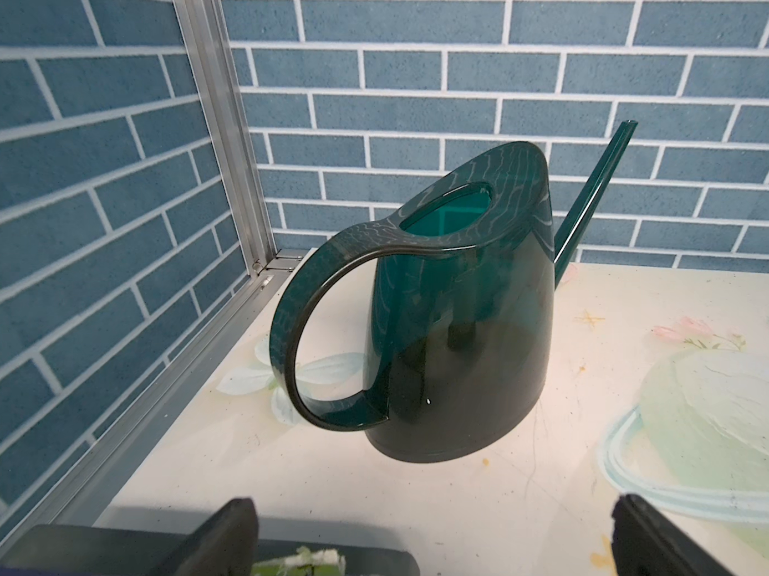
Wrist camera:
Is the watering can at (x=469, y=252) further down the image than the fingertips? No.
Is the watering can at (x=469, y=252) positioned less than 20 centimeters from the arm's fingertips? Yes.
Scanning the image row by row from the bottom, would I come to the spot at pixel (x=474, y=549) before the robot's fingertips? Yes.
